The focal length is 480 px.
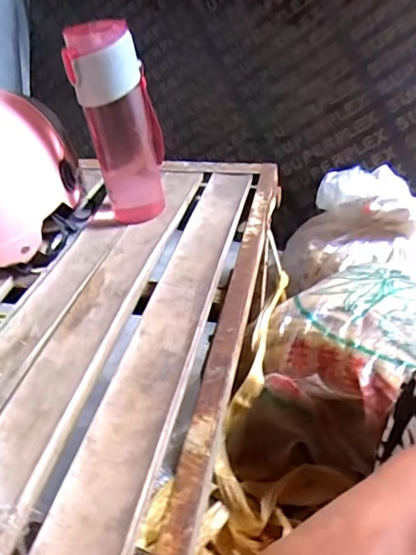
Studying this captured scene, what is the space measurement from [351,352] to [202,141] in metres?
0.934

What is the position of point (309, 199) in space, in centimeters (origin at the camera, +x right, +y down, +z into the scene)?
(26.6, -20.4, 125.9)

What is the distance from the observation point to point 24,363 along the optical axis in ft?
1.393

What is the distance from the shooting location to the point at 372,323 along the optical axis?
1.933 ft

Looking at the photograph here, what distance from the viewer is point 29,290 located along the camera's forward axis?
52.8 cm

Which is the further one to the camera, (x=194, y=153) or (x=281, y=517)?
(x=194, y=153)

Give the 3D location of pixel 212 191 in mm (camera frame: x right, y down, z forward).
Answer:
(6, -119, 670)

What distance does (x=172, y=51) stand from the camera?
1.304 m

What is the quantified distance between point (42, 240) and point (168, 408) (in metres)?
0.278

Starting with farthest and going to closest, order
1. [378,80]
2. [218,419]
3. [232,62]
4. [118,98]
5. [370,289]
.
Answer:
[232,62]
[378,80]
[370,289]
[118,98]
[218,419]

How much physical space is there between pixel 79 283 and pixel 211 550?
322 mm

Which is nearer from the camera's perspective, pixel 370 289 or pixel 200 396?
pixel 200 396

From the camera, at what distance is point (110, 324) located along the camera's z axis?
0.447 metres

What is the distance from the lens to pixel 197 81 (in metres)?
1.310

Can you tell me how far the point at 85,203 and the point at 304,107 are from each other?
0.771m

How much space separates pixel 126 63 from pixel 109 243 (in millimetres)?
201

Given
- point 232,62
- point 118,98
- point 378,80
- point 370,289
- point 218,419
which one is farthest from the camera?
point 232,62

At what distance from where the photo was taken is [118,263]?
1.755 feet

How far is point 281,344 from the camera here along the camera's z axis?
0.619 m

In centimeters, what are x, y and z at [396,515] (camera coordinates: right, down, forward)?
(7.9, 9.9, 20.3)

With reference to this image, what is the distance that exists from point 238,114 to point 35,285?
0.908 meters

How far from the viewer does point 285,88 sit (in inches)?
47.63

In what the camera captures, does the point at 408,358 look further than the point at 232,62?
No
